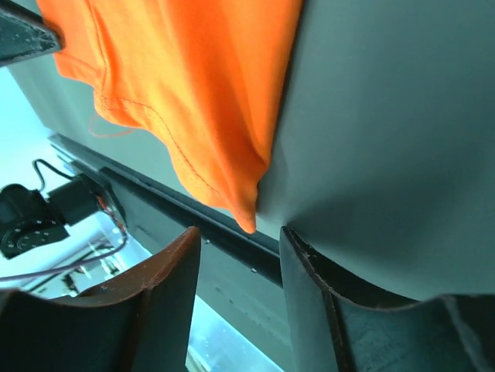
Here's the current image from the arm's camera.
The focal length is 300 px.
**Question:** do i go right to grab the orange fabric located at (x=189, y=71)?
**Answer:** nope

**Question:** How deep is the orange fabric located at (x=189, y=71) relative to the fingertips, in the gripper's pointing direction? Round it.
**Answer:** About 2 cm along the axis.

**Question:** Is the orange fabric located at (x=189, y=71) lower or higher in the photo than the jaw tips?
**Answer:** The orange fabric located at (x=189, y=71) is higher in the photo.

